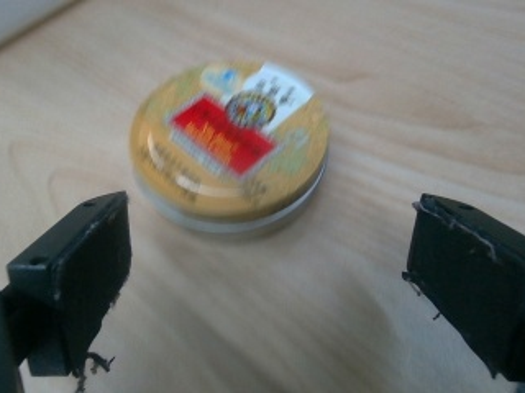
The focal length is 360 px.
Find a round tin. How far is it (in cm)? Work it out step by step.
Location: (230, 130)
Endpoints: (130, 148), (325, 148)
Size in the image = 325 − 130 = 195 px
Real size ≈ 6.6 cm
Depth = focal length × real size ÷ size in the image = 360 × 6.6 ÷ 195 = 12.2 cm
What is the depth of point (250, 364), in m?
0.105
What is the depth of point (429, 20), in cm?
18.8
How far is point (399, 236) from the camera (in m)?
0.124
